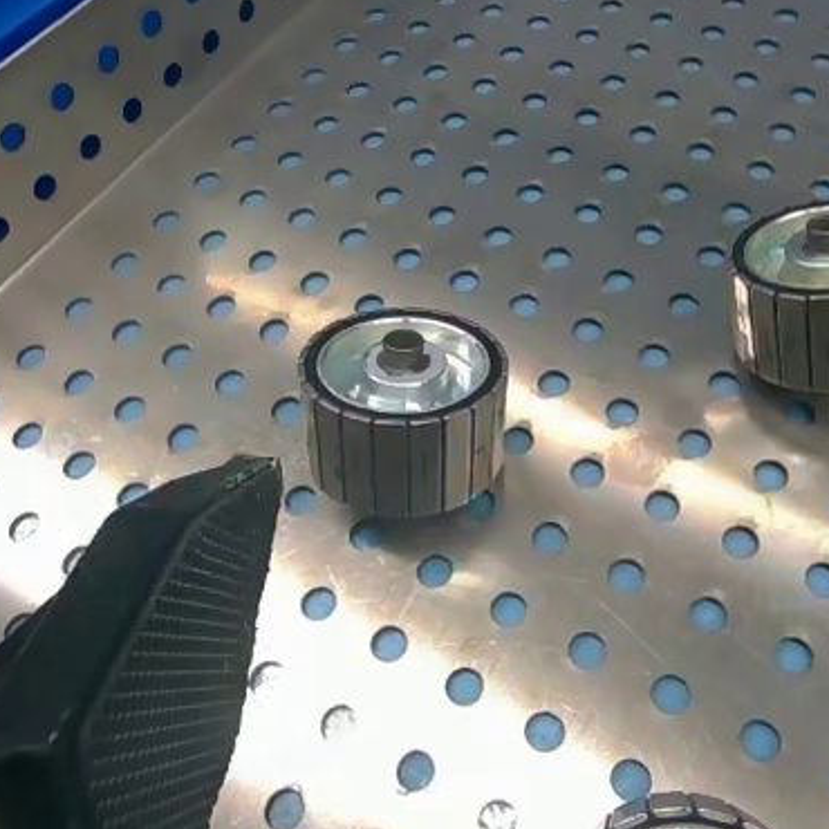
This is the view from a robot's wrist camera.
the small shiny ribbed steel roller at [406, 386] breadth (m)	0.037
